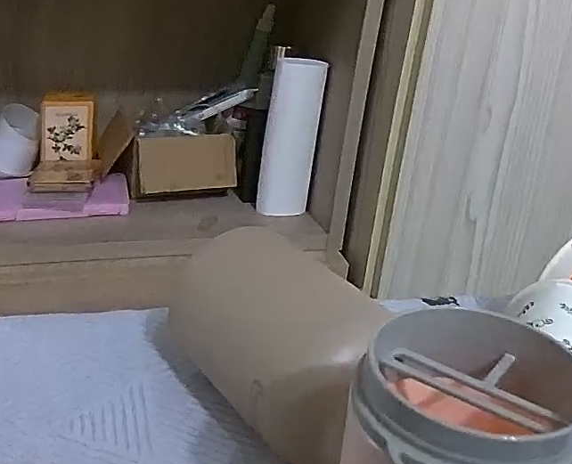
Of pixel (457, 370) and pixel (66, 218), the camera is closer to pixel (457, 370).
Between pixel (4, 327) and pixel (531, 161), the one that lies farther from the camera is pixel (531, 161).
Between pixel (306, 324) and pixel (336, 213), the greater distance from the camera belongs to pixel (336, 213).
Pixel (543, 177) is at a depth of 704 mm.
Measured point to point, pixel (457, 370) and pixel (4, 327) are 275 mm apart.
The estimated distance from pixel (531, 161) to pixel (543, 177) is 28 mm.
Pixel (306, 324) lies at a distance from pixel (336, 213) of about 479 mm.
